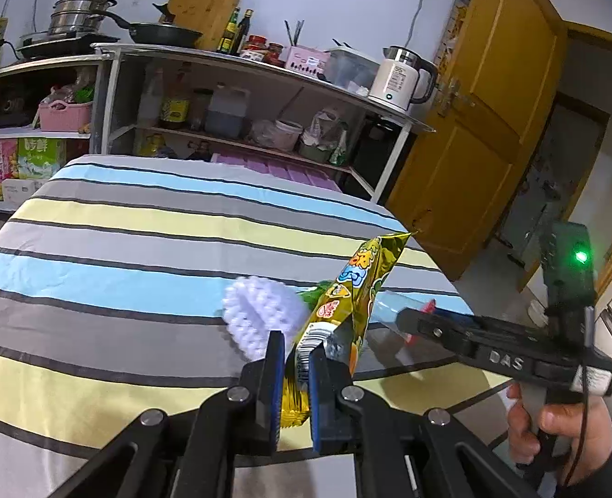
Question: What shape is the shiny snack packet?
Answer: It is long and narrow, roughly a slim rectangle with flat ends.

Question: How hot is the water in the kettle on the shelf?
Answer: Can't tell from a photo.

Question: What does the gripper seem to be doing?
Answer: It seems to be picking up or holding a shiny yellow packet over a striped cloth.

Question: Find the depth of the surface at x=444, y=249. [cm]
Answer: Roughly 142 cm.

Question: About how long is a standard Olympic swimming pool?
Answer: 50 metres

